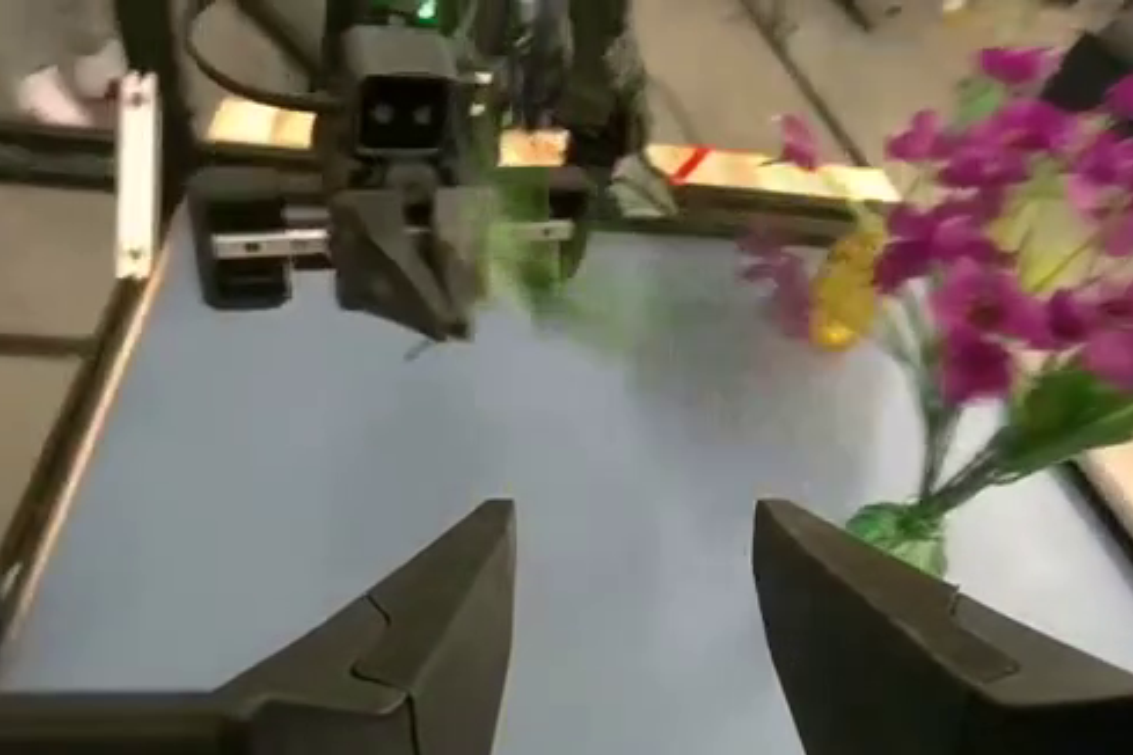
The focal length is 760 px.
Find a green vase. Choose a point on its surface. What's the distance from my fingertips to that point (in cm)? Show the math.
Where the fingertips would meet: at (654, 537), depth ≈ 10.9 cm
Green vase: at (897, 529), depth ≈ 45.2 cm
Ahead = object depth - fingertip depth = 45.2 - 10.9 = 34.3 cm
Right of the fingertips ≈ 18.0 cm
Down from the fingertips ≈ 5.4 cm
Distance = √(ahead² + right² + down²) = √(34.3² + 18.0² + 5.4²) = 39.1 cm
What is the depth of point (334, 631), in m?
0.067
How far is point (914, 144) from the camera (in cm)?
33.2
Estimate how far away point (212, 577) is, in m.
0.419
